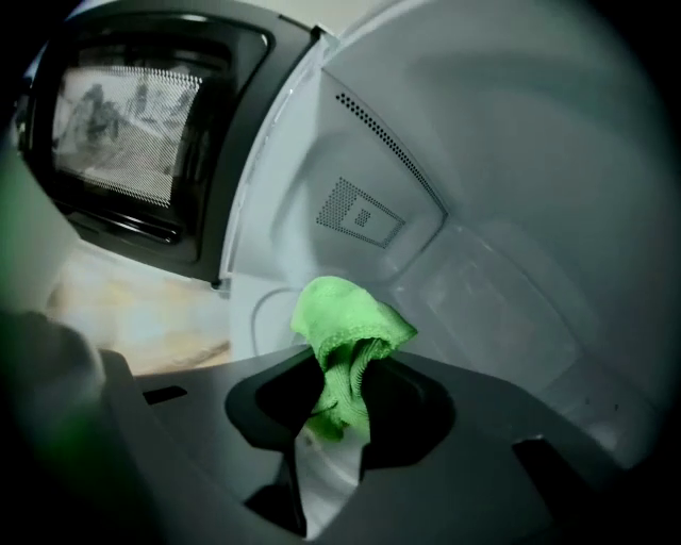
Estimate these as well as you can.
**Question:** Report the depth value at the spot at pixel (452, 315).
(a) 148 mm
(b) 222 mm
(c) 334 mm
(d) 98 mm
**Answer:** (b) 222 mm

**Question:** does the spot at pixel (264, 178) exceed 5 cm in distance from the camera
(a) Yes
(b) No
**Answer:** (a) Yes

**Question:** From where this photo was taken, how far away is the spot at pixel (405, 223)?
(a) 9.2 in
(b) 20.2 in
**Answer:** (a) 9.2 in

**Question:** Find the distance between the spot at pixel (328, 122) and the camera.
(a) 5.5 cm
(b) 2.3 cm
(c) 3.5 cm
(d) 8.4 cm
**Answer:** (d) 8.4 cm

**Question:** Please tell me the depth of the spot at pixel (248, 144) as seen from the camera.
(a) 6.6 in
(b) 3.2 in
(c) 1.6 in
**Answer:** (b) 3.2 in

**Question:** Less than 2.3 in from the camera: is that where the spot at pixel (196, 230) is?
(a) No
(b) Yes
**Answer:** (a) No

